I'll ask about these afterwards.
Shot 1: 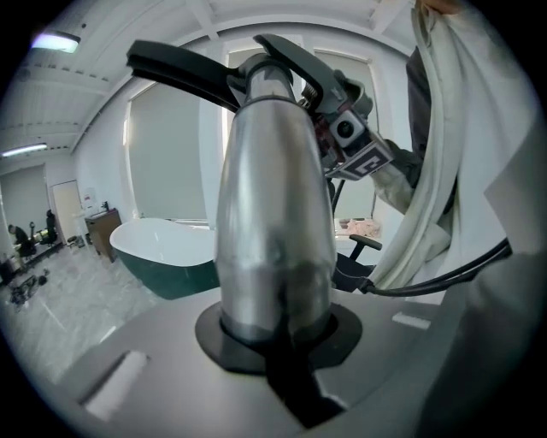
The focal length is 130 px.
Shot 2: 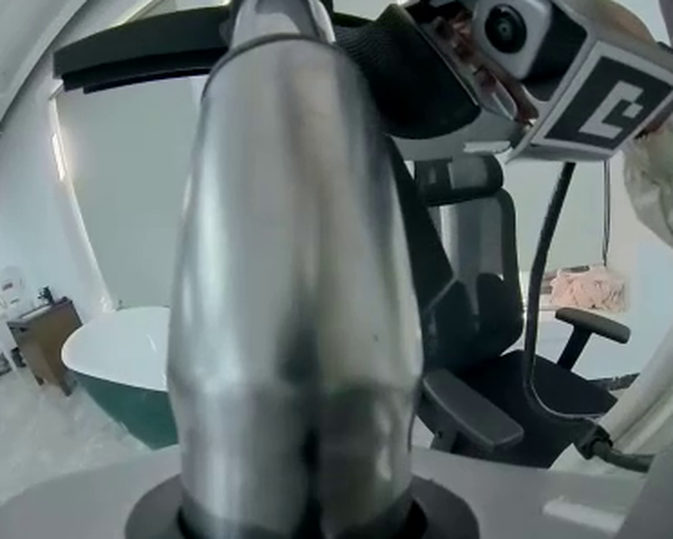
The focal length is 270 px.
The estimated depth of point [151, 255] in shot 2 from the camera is 1.68 m.
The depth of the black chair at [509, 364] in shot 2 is 0.88 m.
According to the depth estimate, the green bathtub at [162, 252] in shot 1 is 0.83 m from the camera.
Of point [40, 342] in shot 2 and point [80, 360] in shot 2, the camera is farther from point [40, 342] in shot 2.
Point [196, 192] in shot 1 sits 1.42 m from the camera.
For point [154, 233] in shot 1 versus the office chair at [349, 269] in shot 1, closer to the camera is the office chair at [349, 269] in shot 1.
